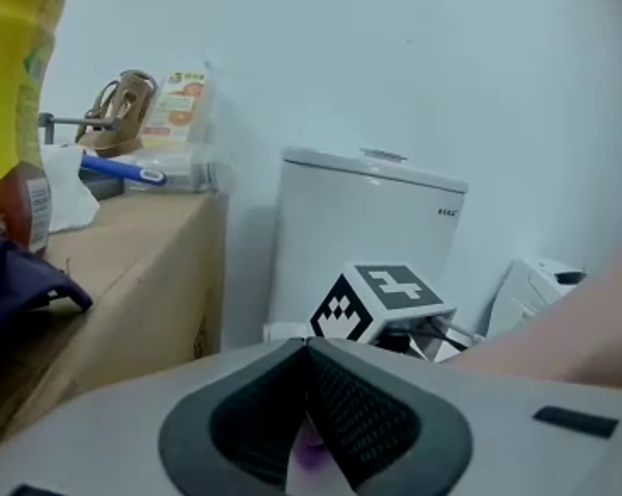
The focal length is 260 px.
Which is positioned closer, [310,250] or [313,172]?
[313,172]

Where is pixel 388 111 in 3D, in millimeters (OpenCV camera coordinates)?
(194, -336, 568)

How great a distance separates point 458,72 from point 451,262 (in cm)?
57.4

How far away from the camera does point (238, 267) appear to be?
0.643 m

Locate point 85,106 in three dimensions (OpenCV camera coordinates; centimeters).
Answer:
(-53.2, -32.0, 42.7)

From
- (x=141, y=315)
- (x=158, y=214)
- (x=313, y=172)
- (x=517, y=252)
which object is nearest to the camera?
(x=141, y=315)

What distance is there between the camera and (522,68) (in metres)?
0.576

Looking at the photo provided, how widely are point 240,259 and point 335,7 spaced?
665 millimetres

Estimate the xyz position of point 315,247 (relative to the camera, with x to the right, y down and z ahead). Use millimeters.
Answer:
(7, -1, 425)

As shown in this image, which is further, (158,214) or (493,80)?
(493,80)

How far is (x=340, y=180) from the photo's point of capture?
0.389 meters

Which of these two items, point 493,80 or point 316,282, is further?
point 493,80

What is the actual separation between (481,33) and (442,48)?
0.176 meters

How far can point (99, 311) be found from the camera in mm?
81

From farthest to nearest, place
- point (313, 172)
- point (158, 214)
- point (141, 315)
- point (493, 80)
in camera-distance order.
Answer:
point (493, 80)
point (313, 172)
point (158, 214)
point (141, 315)

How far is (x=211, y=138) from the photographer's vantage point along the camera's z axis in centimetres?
52.0

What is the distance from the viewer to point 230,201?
0.580m

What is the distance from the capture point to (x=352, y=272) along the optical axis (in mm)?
187

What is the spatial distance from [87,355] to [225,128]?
21.91 inches

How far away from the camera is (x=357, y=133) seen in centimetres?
57.6

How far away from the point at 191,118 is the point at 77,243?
1.010ft

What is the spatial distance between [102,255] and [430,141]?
28.43 inches

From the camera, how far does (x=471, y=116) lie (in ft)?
1.998
